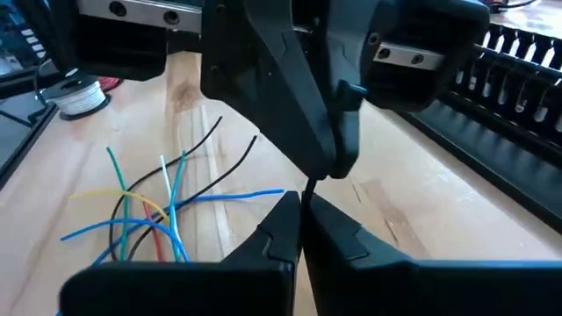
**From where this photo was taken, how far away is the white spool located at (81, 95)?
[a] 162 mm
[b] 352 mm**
b

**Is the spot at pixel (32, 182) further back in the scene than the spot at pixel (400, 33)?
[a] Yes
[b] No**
a

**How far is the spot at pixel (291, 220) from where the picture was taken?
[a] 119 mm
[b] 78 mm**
b

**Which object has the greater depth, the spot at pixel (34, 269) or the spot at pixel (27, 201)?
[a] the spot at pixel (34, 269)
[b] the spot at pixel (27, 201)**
b

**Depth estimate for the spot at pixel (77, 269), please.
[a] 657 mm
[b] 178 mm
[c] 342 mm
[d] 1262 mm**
b

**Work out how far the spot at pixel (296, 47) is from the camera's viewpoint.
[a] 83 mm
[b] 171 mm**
a

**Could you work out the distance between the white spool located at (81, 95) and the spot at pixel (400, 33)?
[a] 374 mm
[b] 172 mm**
a

